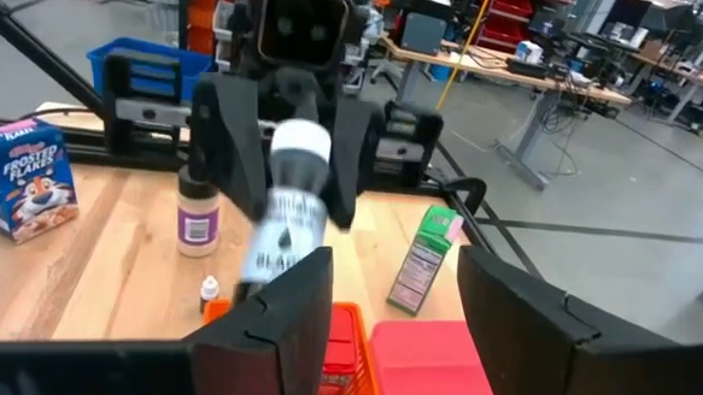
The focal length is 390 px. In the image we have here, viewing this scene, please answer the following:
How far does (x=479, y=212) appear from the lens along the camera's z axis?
2356 millimetres

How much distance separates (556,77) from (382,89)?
5.531ft

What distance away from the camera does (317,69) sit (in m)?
0.233

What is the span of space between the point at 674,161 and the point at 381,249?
199.32 inches

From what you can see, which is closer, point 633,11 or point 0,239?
point 0,239

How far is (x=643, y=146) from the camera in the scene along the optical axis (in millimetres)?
4408

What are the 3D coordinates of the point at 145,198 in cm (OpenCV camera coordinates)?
(-29.2, 0.1, 55.6)

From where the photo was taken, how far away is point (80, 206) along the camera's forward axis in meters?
0.511

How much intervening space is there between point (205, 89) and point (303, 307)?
6.03 inches

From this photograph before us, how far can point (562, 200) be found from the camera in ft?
9.081

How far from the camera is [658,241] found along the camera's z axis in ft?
8.550

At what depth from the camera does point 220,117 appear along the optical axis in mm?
185

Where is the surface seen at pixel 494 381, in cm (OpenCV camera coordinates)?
(3.1, 4.0, 8.4)

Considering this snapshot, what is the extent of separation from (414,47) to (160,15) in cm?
155.1

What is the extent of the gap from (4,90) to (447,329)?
9.359 feet

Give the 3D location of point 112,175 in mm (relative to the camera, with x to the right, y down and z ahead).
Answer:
(-352, -33, 577)

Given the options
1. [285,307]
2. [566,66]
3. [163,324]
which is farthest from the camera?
[566,66]

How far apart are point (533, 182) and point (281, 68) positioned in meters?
2.991

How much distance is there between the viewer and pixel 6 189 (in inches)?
15.97

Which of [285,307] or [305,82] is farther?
[305,82]

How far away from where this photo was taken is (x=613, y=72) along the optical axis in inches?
98.78

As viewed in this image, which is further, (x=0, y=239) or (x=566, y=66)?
(x=566, y=66)

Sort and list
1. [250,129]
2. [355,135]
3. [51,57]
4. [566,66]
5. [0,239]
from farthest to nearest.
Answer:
1. [566,66]
2. [51,57]
3. [0,239]
4. [355,135]
5. [250,129]
